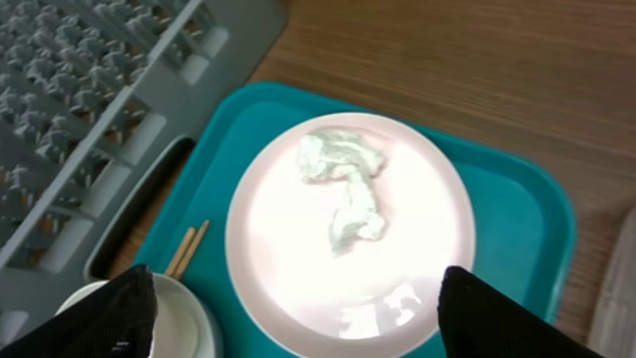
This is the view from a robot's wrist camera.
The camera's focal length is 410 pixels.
**Question:** How far in the gripper's pointing direction does the white tissue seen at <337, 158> lie beyond the fingertips? Reply in plain English.
**Answer:** Estimated 22.2cm.

**Question:** What lateral offset separates the white plate seen at <344, 308> from the gripper's fingertips? Reply in plain English.
**Answer:** It's 3.5cm to the right.

**Question:** Do you need to move left to be aligned with the white tissue? True or false?
**Answer:** false

